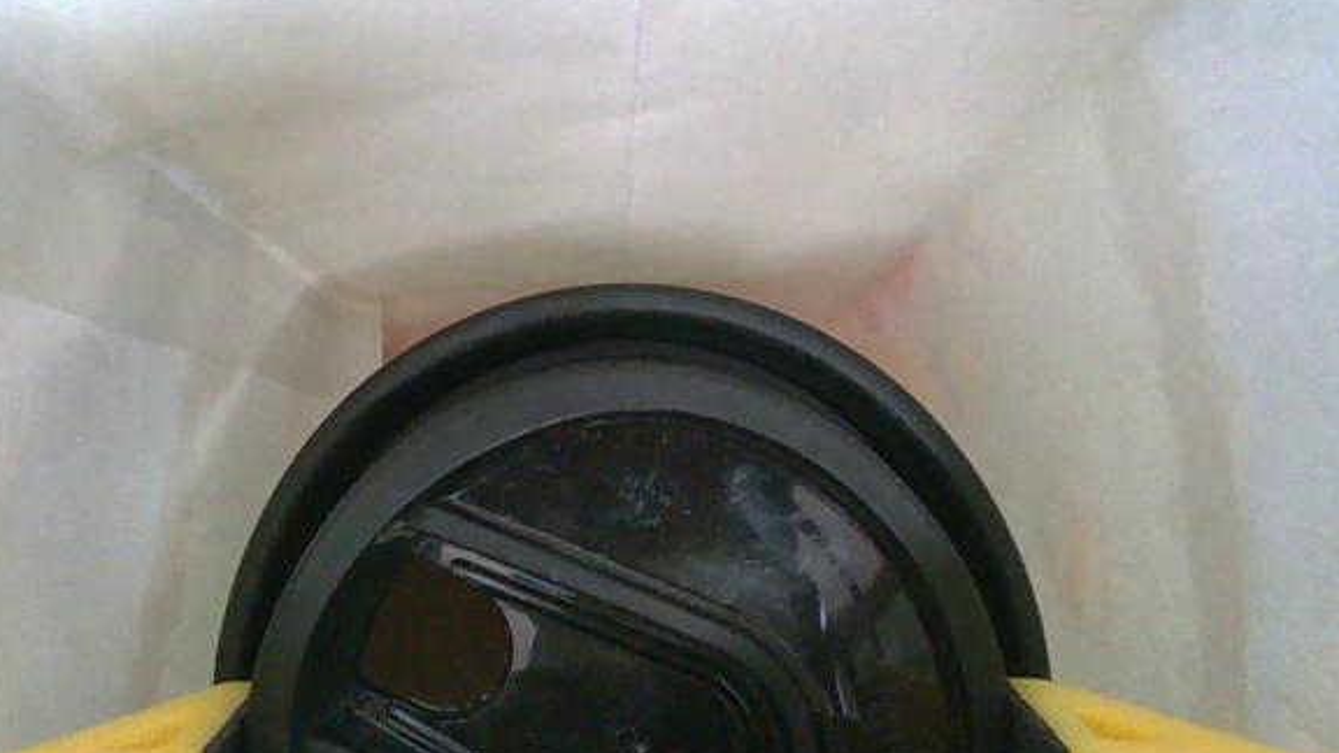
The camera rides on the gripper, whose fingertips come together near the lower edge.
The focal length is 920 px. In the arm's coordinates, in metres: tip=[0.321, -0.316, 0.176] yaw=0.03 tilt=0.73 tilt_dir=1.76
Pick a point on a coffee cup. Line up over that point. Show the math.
Coffee cup: pixel (628, 628)
Where the gripper would land: (632, 731)
Gap right in the image ≈ 0.000 m
Gap up in the image ≈ 0.010 m
Image right, in the arm's axes = (cos(yaw), sin(yaw)) = (cos(0.03), sin(0.03)) = (1.000, 0.030)
Image up, in the arm's axes = (-sin(yaw), cos(yaw)) = (-0.030, 1.000)
Move = gap right * image right + gap up * image up = 0.000 * (1.000, 0.030) + 0.010 * (-0.030, 1.000) = (0.000, 0.010) m
New position = tip + move = (0.321, -0.316) + (0.000, 0.010) = (0.321, -0.306) m
Length of the move = sqrt(0.000^2 + 0.010^2) = 0.010 m
Lined up before the move (within 0.02 m)? 0.010 < 0.02, so yes
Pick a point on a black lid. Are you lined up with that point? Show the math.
Black lid: pixel (826, 535)
Where the gripper would land: (632, 731)
Gap right in the image ≈ 0.020 m
Gap up in the image ≈ 0.018 m
Image right, in the arm's axes = (cos(yaw), sin(yaw)) = (cos(0.03), sin(0.03)) = (1.000, 0.030)
Image up, in the arm's axes = (-sin(yaw), cos(yaw)) = (-0.030, 1.000)
Move = gap right * image right + gap up * image up = 0.020 * (1.000, 0.030) + 0.018 * (-0.030, 1.000) = (0.019, 0.019) m
New position = tip + move = (0.321, -0.316) + (0.019, 0.019) = (0.340, -0.297) m
Length of the move = sqrt(0.019^2 + 0.019^2) = 0.027 m
Lined up (within 0.02 m)? 0.027 >= 0.02, so no
